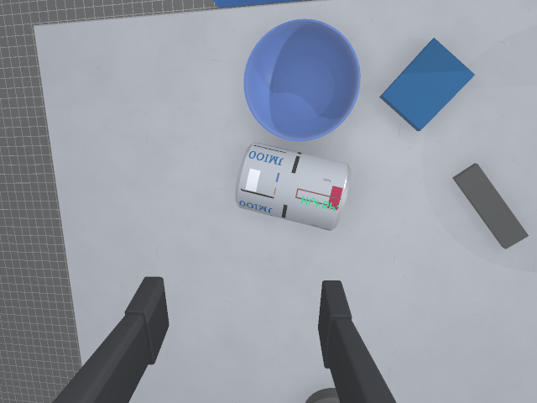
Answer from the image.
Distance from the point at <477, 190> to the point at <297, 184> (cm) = 20.2
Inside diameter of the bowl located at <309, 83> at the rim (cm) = 11.1
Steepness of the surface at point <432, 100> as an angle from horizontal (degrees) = 0
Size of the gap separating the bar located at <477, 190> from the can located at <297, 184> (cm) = 11.5
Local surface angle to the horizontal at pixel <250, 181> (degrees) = 0
